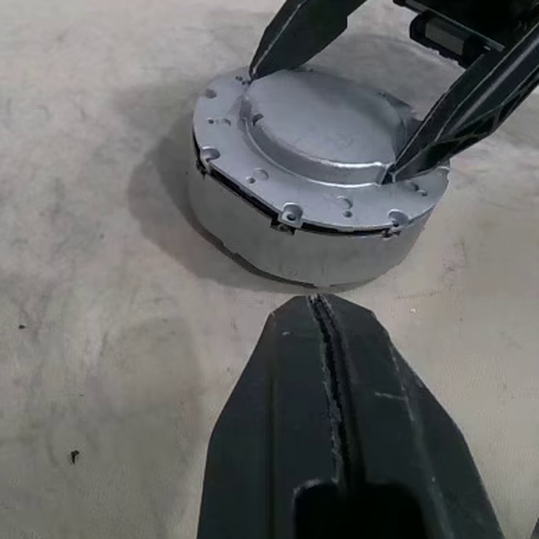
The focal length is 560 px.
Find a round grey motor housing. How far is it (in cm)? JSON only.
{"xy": [296, 147], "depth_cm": 17.8}
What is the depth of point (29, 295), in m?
0.176
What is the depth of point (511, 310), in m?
0.202
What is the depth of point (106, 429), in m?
0.151
